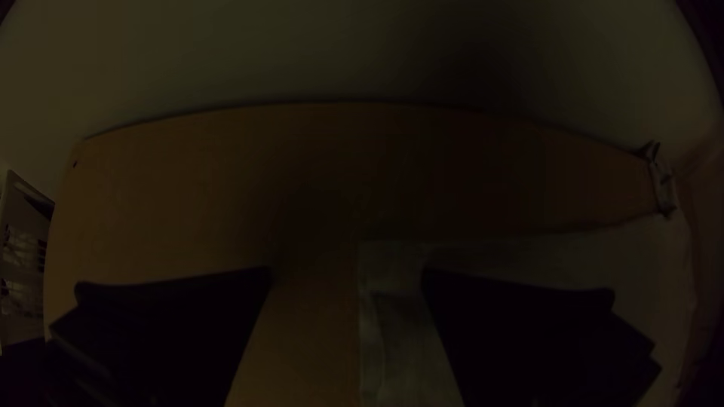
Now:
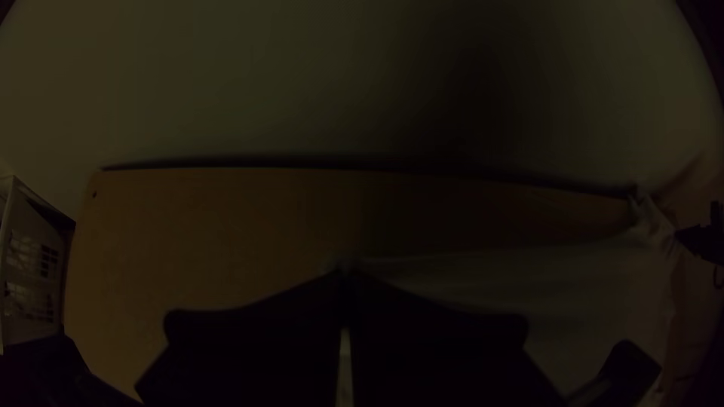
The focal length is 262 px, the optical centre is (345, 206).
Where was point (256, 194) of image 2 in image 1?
[235, 132]
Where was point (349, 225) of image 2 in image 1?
[345, 158]
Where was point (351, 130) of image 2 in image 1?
[344, 58]
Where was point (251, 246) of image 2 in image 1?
[226, 190]
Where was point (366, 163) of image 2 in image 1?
[364, 98]
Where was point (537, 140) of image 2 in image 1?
[552, 77]
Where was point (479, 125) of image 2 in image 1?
[488, 52]
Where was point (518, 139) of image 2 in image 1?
[532, 73]
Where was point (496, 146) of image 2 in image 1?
[509, 81]
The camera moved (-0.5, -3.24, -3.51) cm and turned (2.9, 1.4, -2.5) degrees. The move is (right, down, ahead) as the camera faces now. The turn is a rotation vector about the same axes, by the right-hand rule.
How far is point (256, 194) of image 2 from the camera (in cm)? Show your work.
In image 1: (235, 132)
Lens distortion: too large to triangulate
Depth by eye ≈ 18.4 cm
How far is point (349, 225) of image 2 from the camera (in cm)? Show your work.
In image 1: (345, 158)
Lens distortion: small
With the camera's turn undone = (345, 158) rotated by (-2.9, -1.4, 2.5) degrees = (340, 171)
Parallax in y = 171 - 225 = -54 px
Pixels from centre = 171 - 206 = -35 px
Depth = (focal length * move down - pixels from centre * move ahead) / parallax = (262 * (-3.24) - (-35) * (-3.51)) / (-54) = (-848.88 - 122.85) / (-54) = -971.73 / (-54) = 18.0 cm
